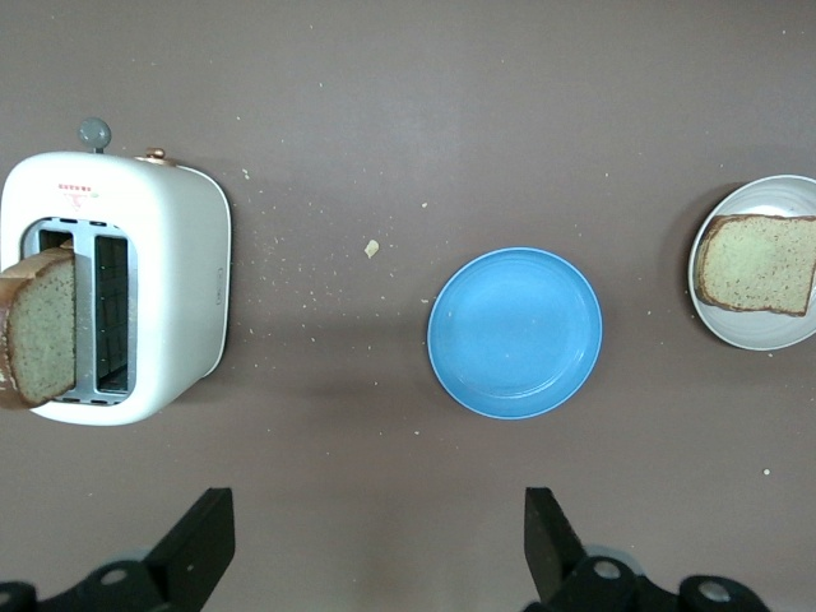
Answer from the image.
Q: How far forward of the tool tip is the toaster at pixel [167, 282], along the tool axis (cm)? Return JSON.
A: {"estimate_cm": 24.0}
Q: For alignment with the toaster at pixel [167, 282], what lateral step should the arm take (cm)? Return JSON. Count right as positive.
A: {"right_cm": -18.8}
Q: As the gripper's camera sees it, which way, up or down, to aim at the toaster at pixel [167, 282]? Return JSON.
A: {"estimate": "up"}
